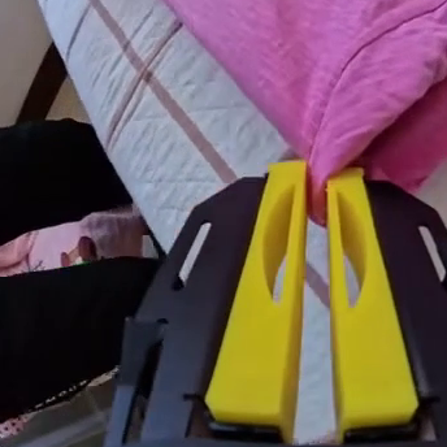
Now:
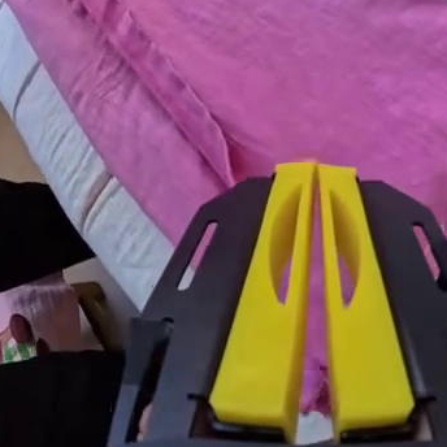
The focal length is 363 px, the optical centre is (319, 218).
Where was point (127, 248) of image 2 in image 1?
[136, 166]
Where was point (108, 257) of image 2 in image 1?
[125, 175]
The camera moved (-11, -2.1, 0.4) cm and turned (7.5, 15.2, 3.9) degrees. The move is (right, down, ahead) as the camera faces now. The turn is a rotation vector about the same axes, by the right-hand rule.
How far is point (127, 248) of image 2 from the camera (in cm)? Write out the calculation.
Same point in image 1: (136, 166)
Lens distortion: too large to triangulate
Depth ≈ 27.4 cm
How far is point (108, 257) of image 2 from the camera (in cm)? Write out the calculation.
Same point in image 1: (125, 175)
Lens distortion: too large to triangulate
Depth ≈ 28.4 cm
